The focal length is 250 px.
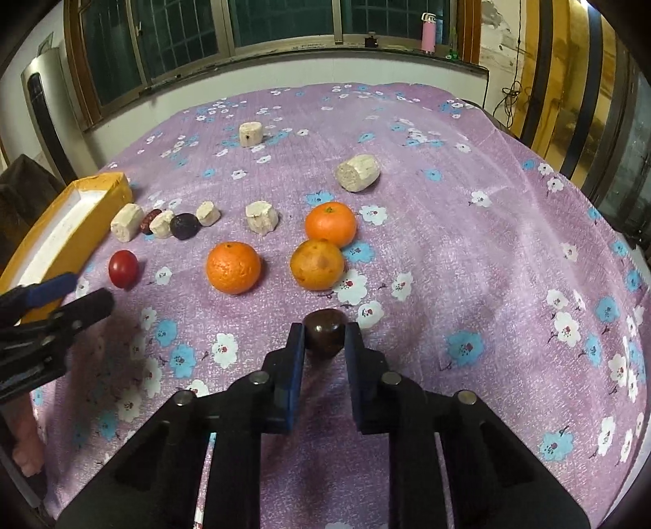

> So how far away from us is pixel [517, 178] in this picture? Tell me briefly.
I'd say 217 millimetres.
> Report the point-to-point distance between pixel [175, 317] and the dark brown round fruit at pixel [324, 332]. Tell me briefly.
Around 103 millimetres, point to point.
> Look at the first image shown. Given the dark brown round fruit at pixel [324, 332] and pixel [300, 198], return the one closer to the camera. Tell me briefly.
Closer: the dark brown round fruit at pixel [324, 332]
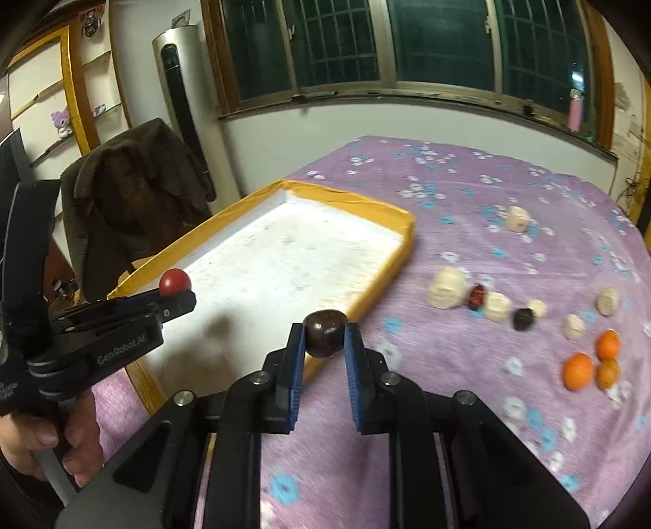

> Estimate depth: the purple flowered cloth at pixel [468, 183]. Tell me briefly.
The camera is 397 millimetres from the purple flowered cloth at pixel [468, 183].
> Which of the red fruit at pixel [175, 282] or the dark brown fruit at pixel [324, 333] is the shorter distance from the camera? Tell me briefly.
The dark brown fruit is in front.
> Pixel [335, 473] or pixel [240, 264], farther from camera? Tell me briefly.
Pixel [240, 264] is more distant.
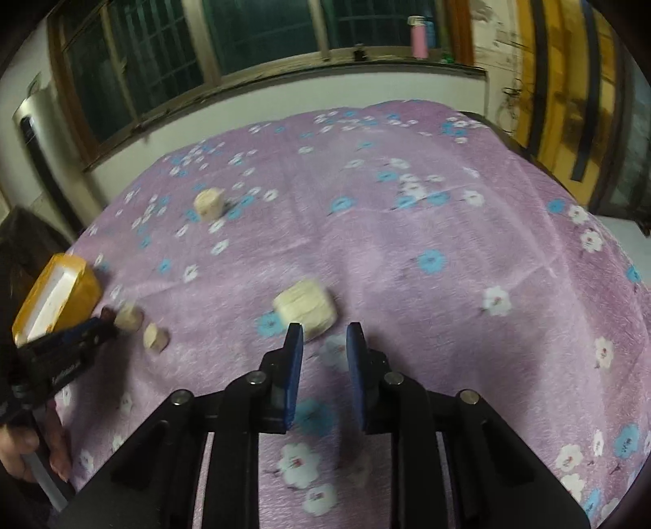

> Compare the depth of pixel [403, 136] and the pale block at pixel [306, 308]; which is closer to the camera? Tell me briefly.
Looks like the pale block at pixel [306, 308].
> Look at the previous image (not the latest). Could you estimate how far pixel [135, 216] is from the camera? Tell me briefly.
It's about 720 millimetres away.
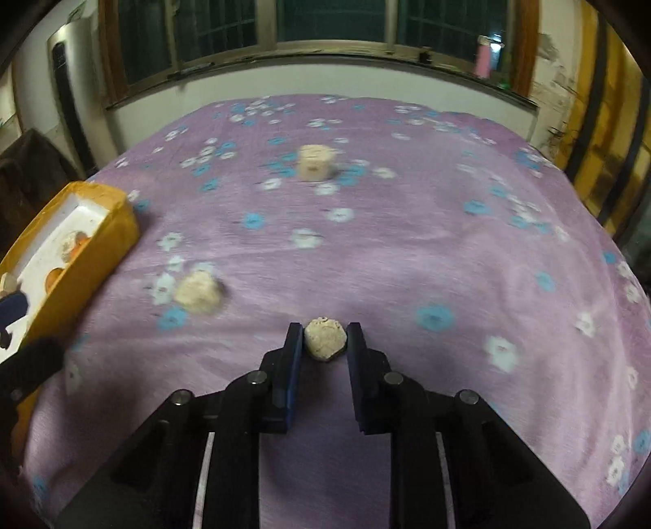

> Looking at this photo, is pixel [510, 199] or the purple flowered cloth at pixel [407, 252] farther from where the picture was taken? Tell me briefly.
Pixel [510, 199] is further.
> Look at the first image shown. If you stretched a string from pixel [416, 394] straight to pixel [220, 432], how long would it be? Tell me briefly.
It's about 58 millimetres.
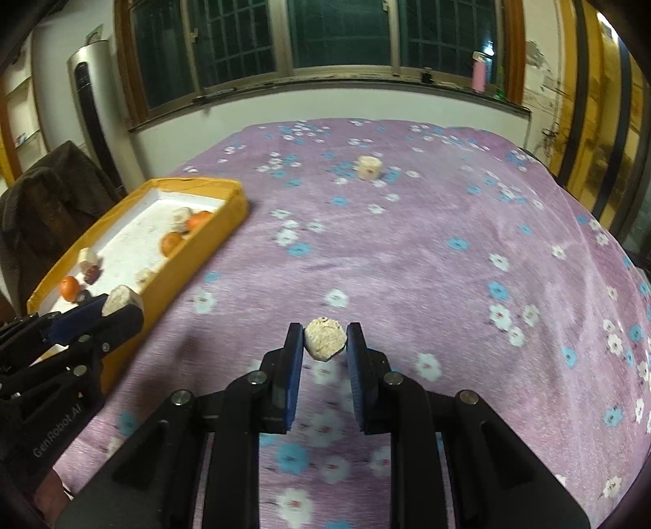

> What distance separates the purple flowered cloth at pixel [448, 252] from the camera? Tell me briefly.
Its depth is about 227 millimetres.
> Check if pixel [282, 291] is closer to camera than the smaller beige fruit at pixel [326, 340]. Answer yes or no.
no
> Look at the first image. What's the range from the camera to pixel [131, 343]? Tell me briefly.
Close to 131 millimetres.
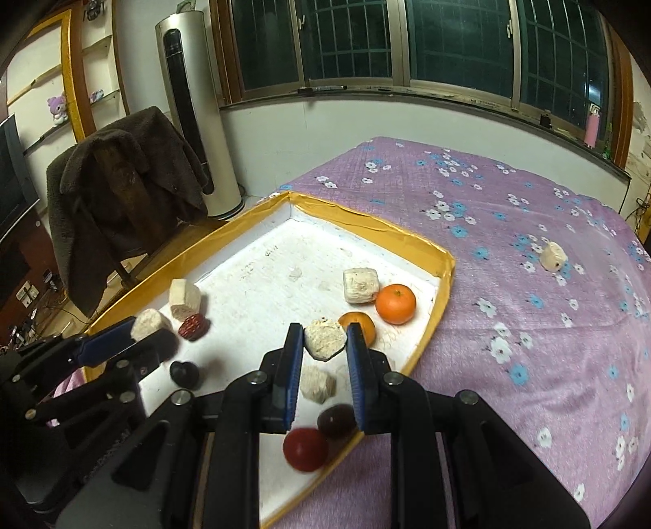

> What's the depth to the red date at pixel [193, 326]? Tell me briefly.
The depth is 195 millimetres.
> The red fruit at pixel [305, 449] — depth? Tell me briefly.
I'd estimate 116 millimetres.
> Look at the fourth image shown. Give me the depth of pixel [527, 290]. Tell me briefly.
That's 134 millimetres.
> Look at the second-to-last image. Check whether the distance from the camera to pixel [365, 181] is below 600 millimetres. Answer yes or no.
yes
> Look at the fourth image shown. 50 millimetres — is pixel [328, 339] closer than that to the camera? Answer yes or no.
no
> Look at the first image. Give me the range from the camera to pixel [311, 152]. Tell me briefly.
That's 266 millimetres.
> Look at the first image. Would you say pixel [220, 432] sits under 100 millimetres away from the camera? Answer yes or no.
yes
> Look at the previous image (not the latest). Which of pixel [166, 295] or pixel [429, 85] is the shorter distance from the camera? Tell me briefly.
I'd say pixel [166, 295].
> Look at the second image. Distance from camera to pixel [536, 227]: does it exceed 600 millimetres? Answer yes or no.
no
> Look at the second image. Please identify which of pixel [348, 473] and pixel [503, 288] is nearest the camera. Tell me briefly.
Pixel [348, 473] is the nearer one.
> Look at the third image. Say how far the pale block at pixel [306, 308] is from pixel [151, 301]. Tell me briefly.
About 159 millimetres.
